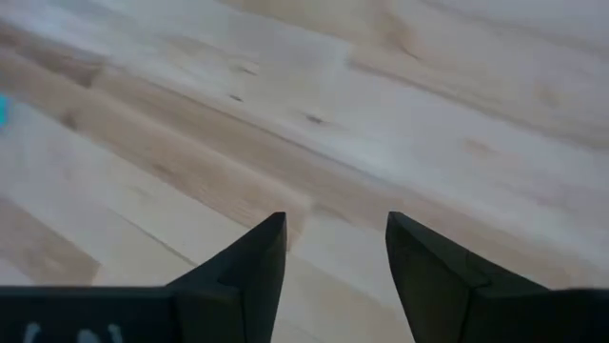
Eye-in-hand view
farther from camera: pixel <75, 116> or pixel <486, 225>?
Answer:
pixel <75, 116>
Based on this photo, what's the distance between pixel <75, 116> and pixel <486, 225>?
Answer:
386 mm
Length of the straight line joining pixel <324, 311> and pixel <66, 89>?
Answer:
342 mm
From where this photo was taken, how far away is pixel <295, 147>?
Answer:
255 mm
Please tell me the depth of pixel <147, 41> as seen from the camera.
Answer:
312 mm
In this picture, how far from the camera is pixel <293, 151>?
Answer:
254 mm
